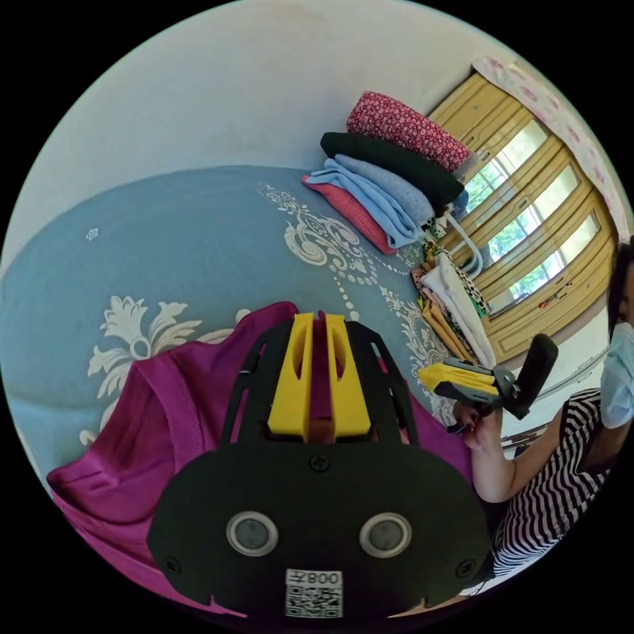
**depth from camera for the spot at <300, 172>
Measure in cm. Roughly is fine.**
63cm

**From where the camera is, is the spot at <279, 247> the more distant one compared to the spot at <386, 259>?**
Nope

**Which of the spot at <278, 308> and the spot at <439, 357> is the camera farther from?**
The spot at <439, 357>

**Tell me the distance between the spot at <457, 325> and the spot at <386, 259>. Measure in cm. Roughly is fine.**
34cm

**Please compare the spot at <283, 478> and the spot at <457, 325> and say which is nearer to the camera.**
The spot at <283, 478>

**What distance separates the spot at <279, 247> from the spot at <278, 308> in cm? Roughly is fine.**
16cm

